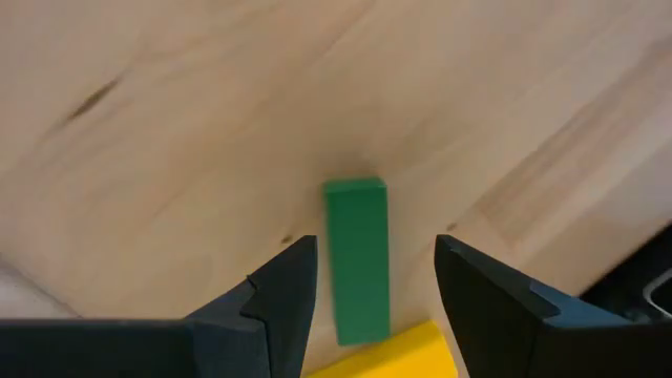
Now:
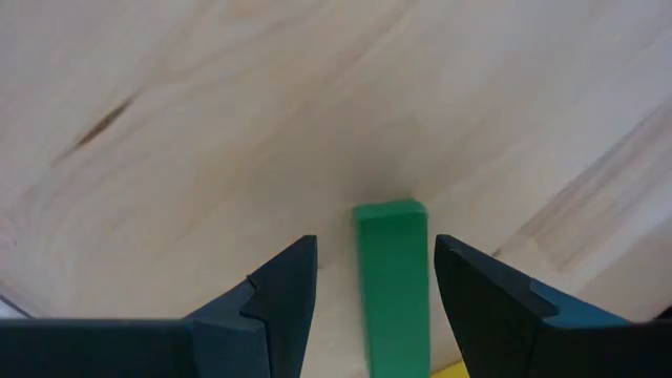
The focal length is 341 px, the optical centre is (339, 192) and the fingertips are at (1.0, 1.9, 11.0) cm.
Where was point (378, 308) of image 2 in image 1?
[342, 272]
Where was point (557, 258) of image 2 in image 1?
[506, 234]
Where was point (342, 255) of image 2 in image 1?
[312, 223]
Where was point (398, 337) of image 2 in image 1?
[360, 300]
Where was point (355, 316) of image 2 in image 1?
[323, 281]
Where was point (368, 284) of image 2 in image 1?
[333, 249]
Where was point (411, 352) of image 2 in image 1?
[372, 313]
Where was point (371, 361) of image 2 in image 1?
[337, 324]
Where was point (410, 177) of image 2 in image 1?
[372, 156]
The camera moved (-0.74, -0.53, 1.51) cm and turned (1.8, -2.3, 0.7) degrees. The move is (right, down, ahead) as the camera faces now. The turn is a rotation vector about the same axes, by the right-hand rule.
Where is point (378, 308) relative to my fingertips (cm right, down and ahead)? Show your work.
Same point in image 1: (342, 272)
Lens distortion: small
Without the rotation = (342, 272) rotated by (-1.8, 2.3, -0.7) degrees = (357, 283)
Parallax in y = 283 - 308 = -25 px
Pixels from centre = 283 - 192 = 91 px
Depth = (focal length * move down - pixels from centre * move ahead) / parallax = (341 * (-0.53) - 91 * 1.51) / (-25) = (-180.73 - 137.41) / (-25) = -318.14 / (-25) = 12.7 cm
Right of the camera = (x - centre x) * depth / focal length = (378 - 339) * 12.7 / 341 = 1.5 cm
Down from the camera = (y - centre y) * depth / focal length = (308 - 192) * 12.7 / 341 = 4.3 cm
From the fingertips = (right, down, depth) - fingertips = (1.5, 4.3, 12.7) - (1.0, 1.9, 11.0) = (0.5, 2.4, 1.7) cm
Between the fingers? no
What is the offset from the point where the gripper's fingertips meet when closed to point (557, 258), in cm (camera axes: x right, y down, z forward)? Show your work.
Same point in image 1: (506, 234)
Lens distortion: small
Without the rotation = (506, 234) rotated by (-1.8, 2.3, -0.7) degrees = (525, 244)
Parallax in x = 525 - 557 = -32 px
Pixels from centre = 525 - 339 = 186 px
Depth = (focal length * move right - pixels from centre * move ahead) / parallax = (341 * (-0.74) - 186 * 1.51) / (-32) = (-252.34 - 280.86) / (-32) = -533.2 / (-32) = 16.7 cm
Right of the camera = (x - centre x) * depth / focal length = (557 - 339) * 16.7 / 341 = 10.7 cm
Down from the camera = (y - centre y) * depth / focal length = (258 - 192) * 16.7 / 341 = 3.2 cm
From the fingertips = (right, down, depth) - fingertips = (10.7, 3.2, 16.7) - (1.0, 1.9, 11.0) = (9.7, 1.3, 5.7) cm
Between the fingers? no
